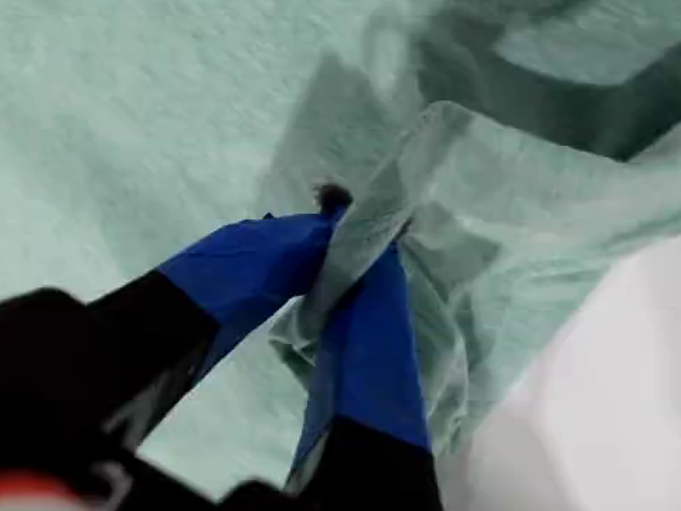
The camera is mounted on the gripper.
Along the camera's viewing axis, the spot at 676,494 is 21.2 centimeters out.
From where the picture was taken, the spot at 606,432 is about 21.6 centimeters away.
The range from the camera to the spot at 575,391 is 21.8 centimeters.
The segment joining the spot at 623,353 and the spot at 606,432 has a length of 2.6 centimeters.
